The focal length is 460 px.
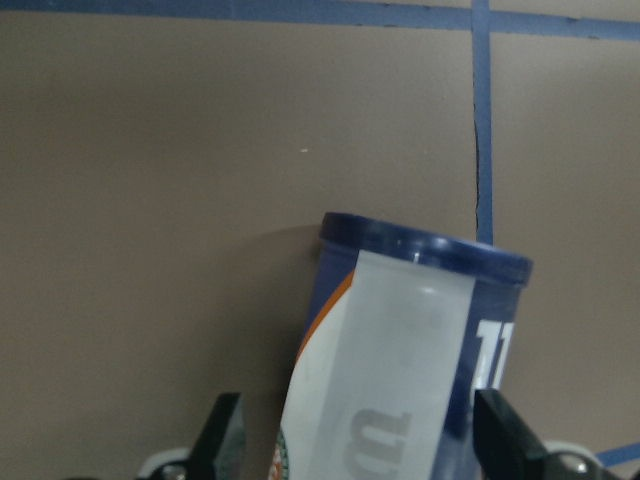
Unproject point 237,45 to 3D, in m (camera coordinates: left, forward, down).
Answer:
(0.034, 0.188, -0.080)

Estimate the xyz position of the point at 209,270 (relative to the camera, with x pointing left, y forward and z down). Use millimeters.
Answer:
(47, 193, 12)

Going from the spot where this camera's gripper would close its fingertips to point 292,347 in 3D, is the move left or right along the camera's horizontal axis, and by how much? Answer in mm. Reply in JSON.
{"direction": "left", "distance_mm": 25}

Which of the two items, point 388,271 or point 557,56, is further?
point 557,56

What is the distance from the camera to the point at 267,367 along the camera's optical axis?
0.676ft

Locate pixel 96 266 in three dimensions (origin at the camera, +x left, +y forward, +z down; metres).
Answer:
(0.087, 0.179, 0.010)

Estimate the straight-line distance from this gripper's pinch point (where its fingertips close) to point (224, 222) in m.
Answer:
0.090

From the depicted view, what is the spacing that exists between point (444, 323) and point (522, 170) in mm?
134

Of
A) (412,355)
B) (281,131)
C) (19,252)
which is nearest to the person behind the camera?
(412,355)

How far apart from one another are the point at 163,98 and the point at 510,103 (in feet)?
0.548

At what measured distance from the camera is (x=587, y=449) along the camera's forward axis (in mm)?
278

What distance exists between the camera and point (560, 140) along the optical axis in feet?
0.814

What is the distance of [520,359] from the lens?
0.833ft

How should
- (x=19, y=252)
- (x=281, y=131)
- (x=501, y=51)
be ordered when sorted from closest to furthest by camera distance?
(x=19, y=252), (x=281, y=131), (x=501, y=51)

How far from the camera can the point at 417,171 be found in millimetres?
221

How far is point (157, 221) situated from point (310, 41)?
99 millimetres

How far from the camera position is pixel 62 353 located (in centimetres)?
17.8

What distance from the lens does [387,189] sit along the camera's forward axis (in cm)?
21.7

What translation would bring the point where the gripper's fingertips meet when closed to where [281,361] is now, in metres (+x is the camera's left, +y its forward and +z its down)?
(0.030, 0.047, -0.004)

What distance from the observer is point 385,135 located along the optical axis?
0.214 meters

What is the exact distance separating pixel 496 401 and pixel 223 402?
0.083 meters

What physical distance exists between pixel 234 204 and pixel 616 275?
0.742 feet

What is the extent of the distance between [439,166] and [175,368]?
15.1cm

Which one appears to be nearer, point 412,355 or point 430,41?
point 412,355

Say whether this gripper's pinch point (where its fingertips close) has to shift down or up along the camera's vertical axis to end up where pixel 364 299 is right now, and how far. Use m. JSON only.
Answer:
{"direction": "up", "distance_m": 0.039}

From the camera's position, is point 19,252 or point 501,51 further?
point 501,51

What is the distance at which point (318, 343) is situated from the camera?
158 millimetres
